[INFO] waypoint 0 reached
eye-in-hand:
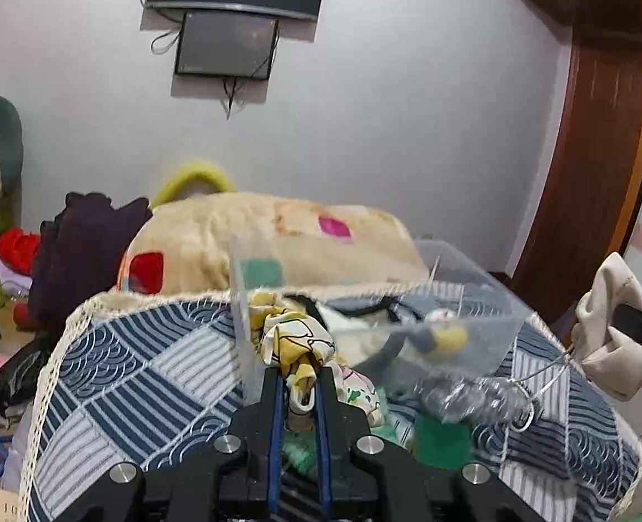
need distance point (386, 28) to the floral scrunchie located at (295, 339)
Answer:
1.73 m
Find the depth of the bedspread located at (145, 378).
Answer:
0.24 m
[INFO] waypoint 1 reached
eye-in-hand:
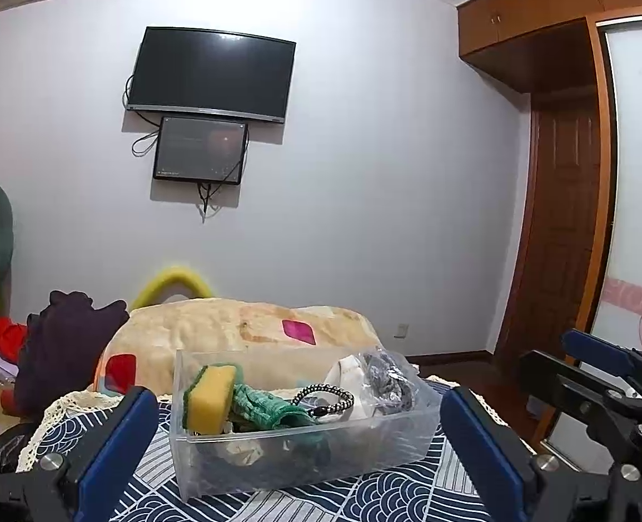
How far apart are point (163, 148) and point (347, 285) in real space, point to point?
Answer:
1.15 m
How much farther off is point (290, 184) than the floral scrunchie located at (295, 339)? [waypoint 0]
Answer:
1.48 m
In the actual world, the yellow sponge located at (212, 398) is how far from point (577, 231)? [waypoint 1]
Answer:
2.21 m
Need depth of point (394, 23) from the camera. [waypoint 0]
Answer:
1.36 m
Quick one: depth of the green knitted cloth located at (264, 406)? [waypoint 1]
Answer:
0.27 m
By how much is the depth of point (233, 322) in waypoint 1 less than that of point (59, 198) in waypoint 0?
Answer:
0.44 m
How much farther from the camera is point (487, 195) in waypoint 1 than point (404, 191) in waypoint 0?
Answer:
0.27 m
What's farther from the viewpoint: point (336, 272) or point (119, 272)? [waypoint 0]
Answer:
point (119, 272)
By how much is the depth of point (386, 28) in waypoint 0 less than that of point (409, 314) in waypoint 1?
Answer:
0.66 m
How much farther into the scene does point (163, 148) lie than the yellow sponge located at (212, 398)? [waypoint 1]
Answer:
1.09 m
